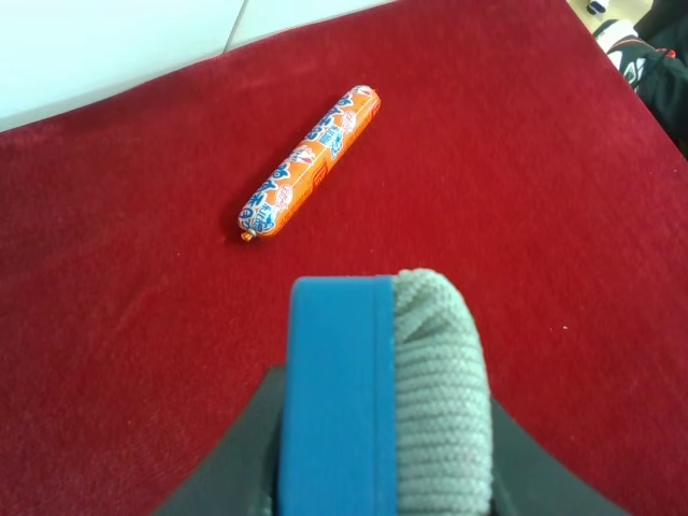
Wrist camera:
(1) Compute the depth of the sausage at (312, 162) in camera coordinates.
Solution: 45.4 cm
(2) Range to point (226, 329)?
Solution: 40.2 cm
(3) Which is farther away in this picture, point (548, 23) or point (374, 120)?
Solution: point (548, 23)
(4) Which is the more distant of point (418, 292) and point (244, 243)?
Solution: point (244, 243)
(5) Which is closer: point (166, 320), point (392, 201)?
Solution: point (166, 320)
